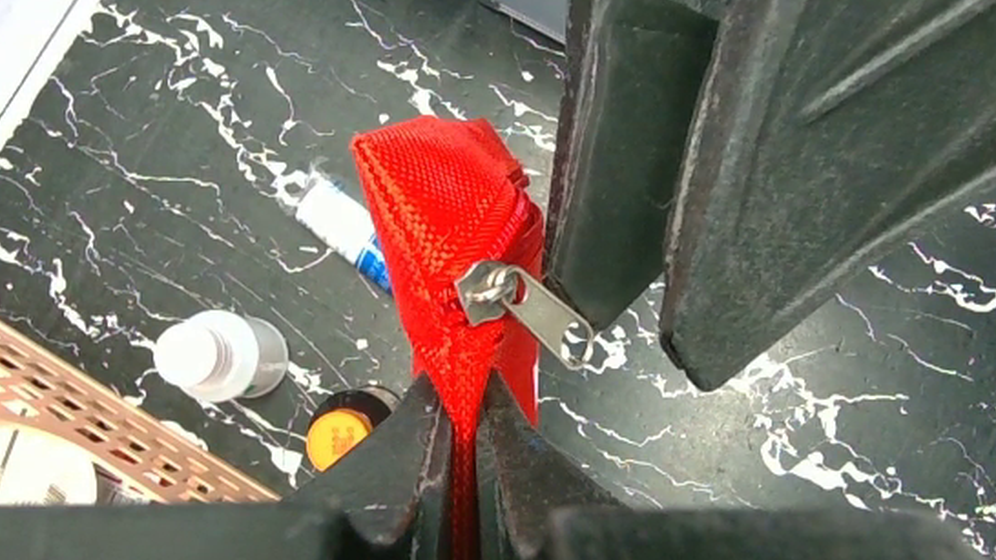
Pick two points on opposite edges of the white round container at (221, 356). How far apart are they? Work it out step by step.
Real span ≈ 4.4 cm
Opposite edges: (220, 311), (220, 400)
Span in the image = 400 - 311 = 89 px
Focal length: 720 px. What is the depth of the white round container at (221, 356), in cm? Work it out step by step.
Depth = focal length × real span / span in the image = 720 × 4.4 / 89 = 35.6 cm
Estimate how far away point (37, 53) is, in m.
0.442
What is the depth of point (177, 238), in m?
0.430
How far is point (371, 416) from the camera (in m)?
0.339
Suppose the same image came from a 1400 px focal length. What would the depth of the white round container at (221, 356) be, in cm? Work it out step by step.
Depth = focal length × real span / span in the image = 1400 × 4.4 / 89 = 69.2 cm
